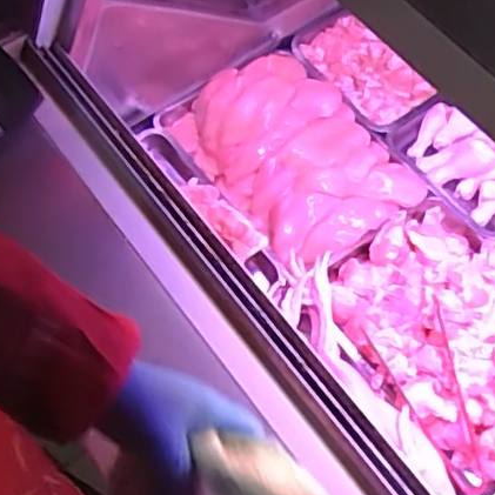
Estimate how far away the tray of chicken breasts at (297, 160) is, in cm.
107.3
